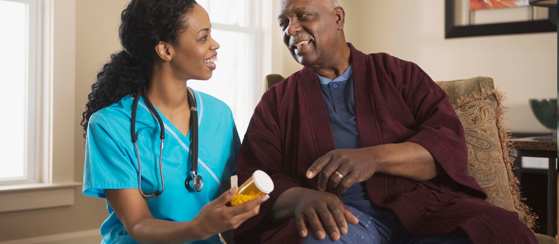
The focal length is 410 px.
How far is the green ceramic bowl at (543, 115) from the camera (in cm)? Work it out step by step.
Opposite edges: (548, 98), (548, 129)
True size ≈ 16.6 cm
Size in the image = 129 − 98 = 31 px
Depth = focal length × true size ÷ size in the image = 410 × 16.6 ÷ 31 = 219.5 cm
